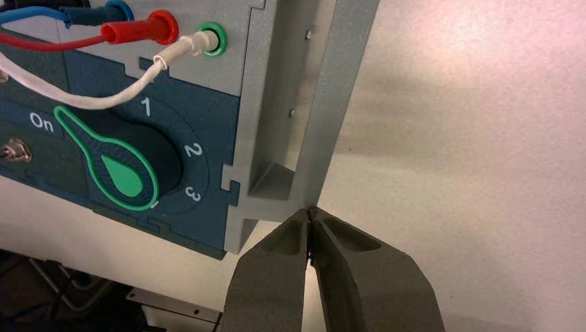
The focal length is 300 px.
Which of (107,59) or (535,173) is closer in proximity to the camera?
(107,59)

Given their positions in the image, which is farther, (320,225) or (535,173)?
(535,173)

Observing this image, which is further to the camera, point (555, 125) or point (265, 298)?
point (555, 125)

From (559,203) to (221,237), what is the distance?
230mm

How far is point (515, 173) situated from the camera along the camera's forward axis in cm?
20.0

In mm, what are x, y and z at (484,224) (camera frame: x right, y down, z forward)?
(147, 46, 223)

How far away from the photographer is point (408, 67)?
0.19m

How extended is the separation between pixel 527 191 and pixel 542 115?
0.06m

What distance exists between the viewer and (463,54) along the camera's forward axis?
0.18 meters

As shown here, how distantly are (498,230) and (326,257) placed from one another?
0.19m

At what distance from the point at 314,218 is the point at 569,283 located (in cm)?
24.0

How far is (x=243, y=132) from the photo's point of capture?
5.74 inches

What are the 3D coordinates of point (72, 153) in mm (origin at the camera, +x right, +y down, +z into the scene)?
(-139, -7, 184)

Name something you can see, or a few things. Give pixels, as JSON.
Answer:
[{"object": "green-pointer knob", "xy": [125, 167]}]

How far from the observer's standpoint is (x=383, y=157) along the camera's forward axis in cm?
22.1

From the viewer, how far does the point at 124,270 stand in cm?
38.7

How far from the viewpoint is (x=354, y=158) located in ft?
0.75

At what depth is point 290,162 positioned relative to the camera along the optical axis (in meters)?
0.24
